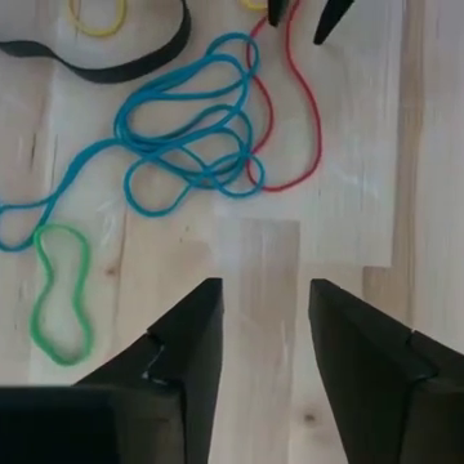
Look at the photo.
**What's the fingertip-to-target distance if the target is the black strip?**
That's about 201 mm.

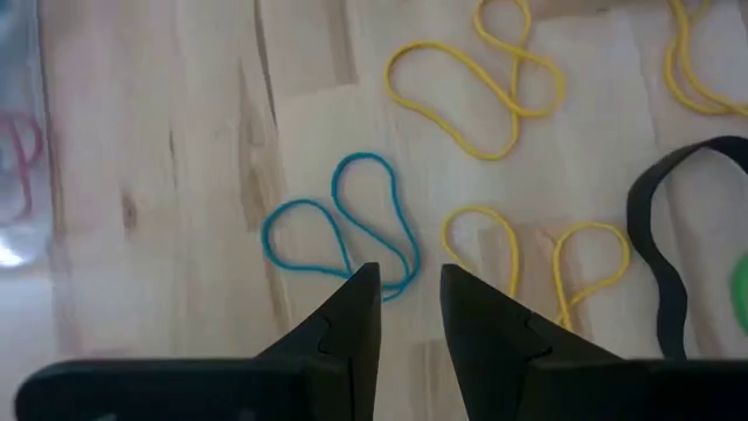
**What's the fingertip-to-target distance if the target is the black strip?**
That's about 130 mm.

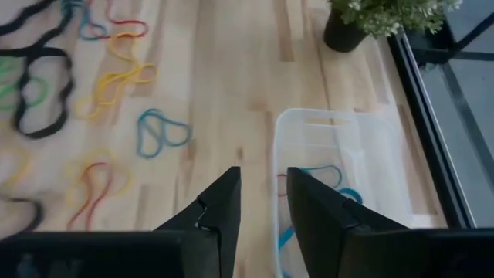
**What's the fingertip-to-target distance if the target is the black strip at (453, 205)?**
That's about 351 mm.

